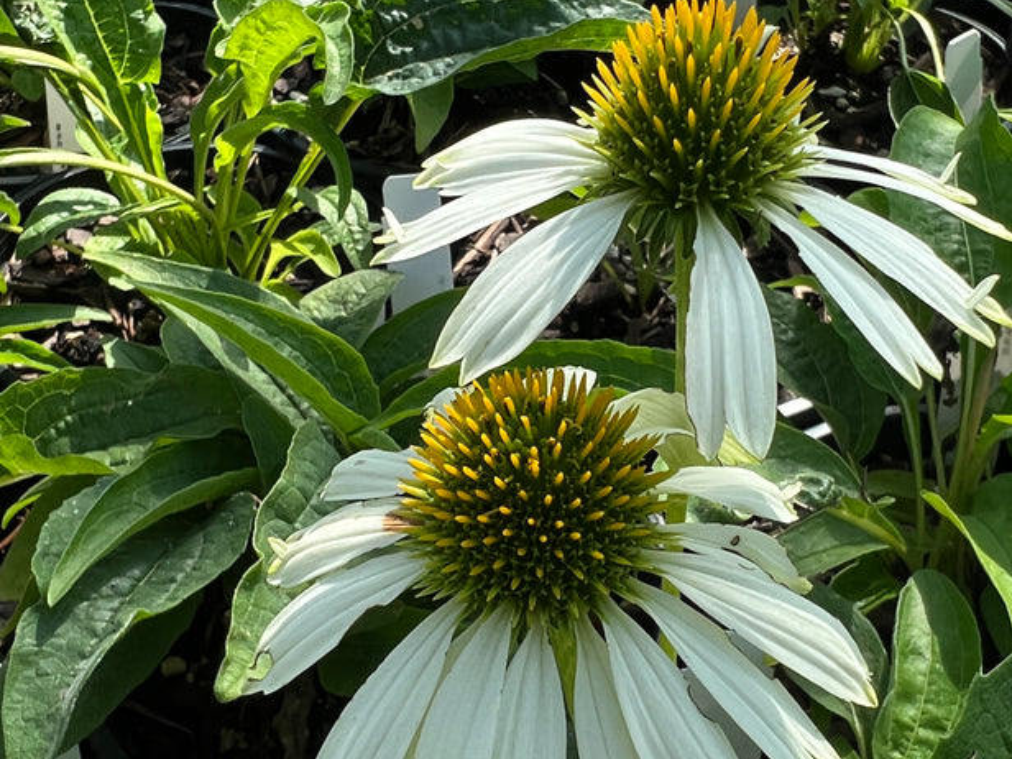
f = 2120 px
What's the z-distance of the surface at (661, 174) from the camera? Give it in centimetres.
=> Looks like 32.2 centimetres.
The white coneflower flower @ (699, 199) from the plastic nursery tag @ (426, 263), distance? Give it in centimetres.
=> approx 19.4 centimetres
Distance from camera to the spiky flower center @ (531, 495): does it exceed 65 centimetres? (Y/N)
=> N.
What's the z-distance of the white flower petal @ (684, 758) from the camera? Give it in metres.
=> Roughly 0.285 metres from the viewpoint.
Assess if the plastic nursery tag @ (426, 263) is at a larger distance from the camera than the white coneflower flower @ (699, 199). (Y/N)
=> Y.
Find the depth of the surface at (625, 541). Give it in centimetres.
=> It's 31.1 centimetres away.
